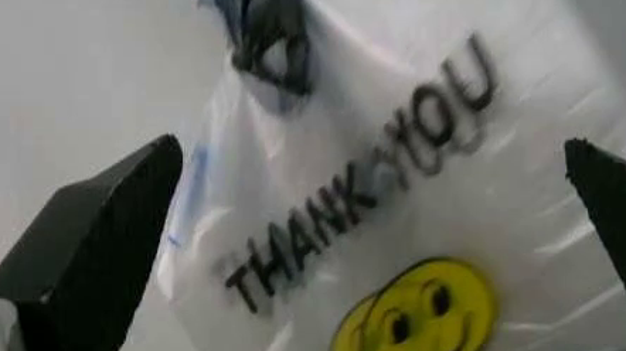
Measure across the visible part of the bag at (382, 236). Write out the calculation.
Physical size ~ 33.5 cm
Opposite edges: (198, 348), (620, 93)
Size in pixels = sqrt((620 - 198)**2 + (348 - 93)**2) = 493 px
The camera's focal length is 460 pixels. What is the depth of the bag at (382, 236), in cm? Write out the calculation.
Depth = focal length * physical size / size in pixels = 460 * 33.5 / 493 = 31.3 cm
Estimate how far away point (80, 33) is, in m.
0.416
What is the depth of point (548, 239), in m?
0.253
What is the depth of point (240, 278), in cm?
36.5
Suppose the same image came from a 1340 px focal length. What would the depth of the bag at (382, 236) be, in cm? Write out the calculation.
Depth = focal length * physical size / size in pixels = 1340 * 33.5 / 493 = 91.1 cm
